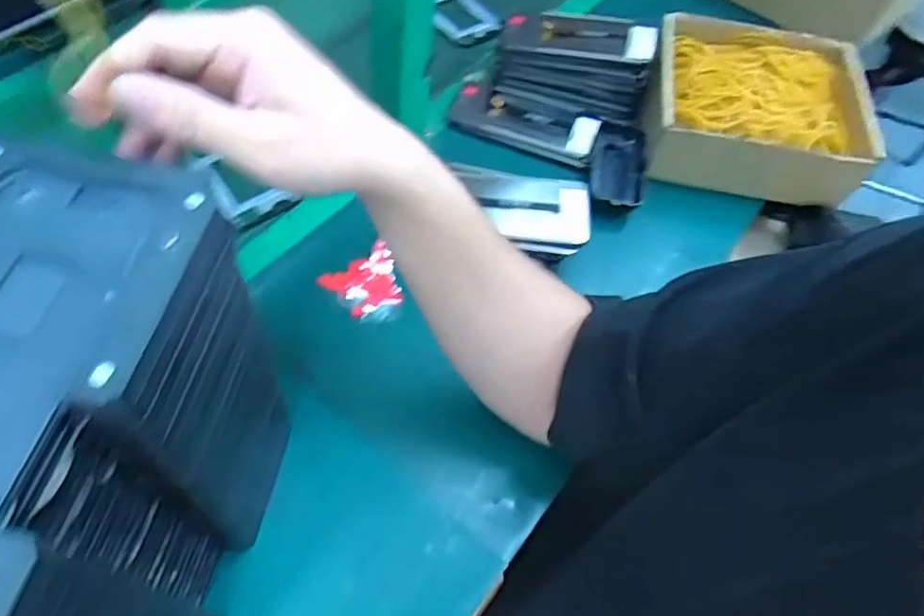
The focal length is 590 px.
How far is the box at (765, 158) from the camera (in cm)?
61.6
